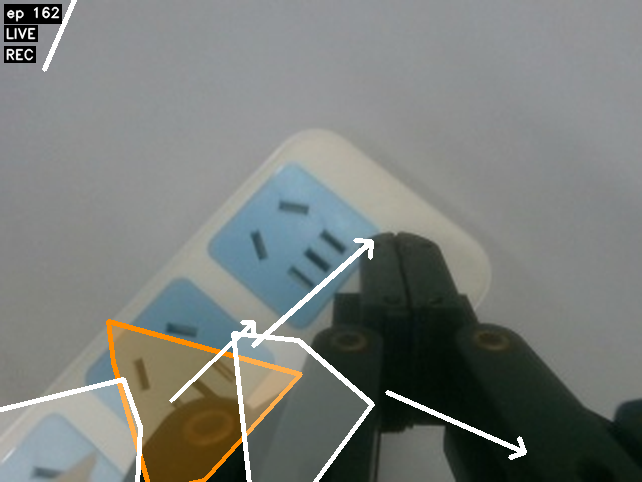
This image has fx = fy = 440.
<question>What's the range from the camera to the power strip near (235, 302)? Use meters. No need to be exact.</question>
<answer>0.11 m.</answer>
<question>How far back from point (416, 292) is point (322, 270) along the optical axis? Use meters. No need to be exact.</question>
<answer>0.03 m.</answer>
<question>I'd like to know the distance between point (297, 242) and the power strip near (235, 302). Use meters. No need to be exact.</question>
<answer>0.02 m.</answer>
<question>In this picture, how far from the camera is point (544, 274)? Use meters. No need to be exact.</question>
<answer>0.14 m.</answer>
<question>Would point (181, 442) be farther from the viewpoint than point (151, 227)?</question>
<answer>Nope.</answer>
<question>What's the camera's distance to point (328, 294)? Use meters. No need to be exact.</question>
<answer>0.11 m.</answer>
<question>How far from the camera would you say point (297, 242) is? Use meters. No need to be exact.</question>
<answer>0.12 m.</answer>
